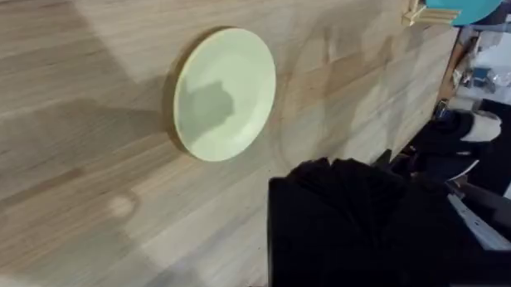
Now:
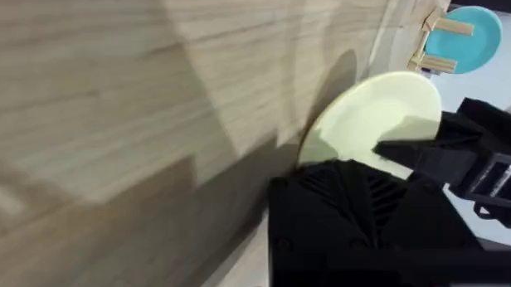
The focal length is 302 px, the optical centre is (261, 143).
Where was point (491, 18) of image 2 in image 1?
out of view
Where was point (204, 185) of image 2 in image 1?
[43, 108]
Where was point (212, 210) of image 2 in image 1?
[66, 129]
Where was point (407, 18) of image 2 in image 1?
out of view
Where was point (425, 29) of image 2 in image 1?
out of view
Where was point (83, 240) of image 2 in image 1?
out of view
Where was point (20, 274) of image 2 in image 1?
out of view
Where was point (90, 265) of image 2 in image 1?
out of view
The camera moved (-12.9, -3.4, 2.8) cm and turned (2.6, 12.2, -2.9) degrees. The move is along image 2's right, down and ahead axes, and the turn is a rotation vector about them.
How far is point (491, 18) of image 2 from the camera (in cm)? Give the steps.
Same point in image 1: out of view, so can't triangulate
Estimated depth ≈ 50.8 cm
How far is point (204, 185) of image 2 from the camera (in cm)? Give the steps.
Same point in image 1: (43, 108)
Lens distortion: small
With the camera's turn undone = (43, 108) rotated by (-2.6, -12.2, 2.9) degrees = (-70, 101)
Disparity in x = -70 − 204 = -274 px
Pixels from centre = -70 − 261 = -331 px
Depth = (focal length × move right − pixels from centre × move ahead) / disparity = (302 × (-12.9) − (-331) × 2.8) / (-274) = (-3895.8 − (-926.8)) / (-274) = -2969 / (-274) = 10.8 cm
